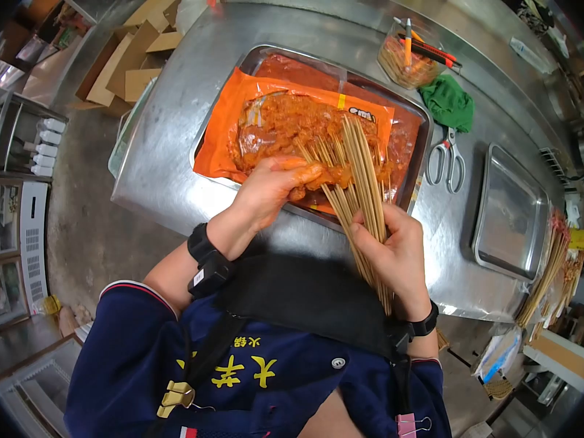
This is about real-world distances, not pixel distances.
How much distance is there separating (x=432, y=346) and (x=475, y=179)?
1.266 ft

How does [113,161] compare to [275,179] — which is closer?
[275,179]

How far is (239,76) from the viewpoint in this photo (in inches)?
13.68

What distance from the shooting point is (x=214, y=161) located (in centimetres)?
34.5

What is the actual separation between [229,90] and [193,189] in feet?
0.639

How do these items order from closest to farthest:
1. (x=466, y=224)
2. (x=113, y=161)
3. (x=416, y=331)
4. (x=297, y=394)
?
(x=297, y=394) < (x=416, y=331) < (x=466, y=224) < (x=113, y=161)

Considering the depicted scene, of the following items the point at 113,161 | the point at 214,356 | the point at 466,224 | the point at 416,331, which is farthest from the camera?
the point at 113,161

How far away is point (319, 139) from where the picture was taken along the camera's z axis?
0.349 meters

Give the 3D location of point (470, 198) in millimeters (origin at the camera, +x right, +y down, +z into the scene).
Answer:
(411, -46, 396)

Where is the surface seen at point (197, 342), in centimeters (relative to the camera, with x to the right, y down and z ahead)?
(-8.1, 10.7, 16.1)

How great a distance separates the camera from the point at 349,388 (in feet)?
0.442

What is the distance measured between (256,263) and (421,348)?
27.3cm

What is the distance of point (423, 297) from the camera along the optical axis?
220 mm

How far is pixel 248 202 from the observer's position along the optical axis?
247 millimetres

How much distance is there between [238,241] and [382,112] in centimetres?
32.1

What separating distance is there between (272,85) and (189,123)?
17.9 centimetres

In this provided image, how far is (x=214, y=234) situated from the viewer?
10.05 inches

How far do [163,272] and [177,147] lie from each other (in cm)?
24.9

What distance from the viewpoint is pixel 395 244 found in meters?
0.220

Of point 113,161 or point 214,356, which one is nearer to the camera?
point 214,356

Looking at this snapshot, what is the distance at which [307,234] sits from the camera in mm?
387

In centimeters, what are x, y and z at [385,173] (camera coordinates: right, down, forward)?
(14.4, -7.0, 32.1)
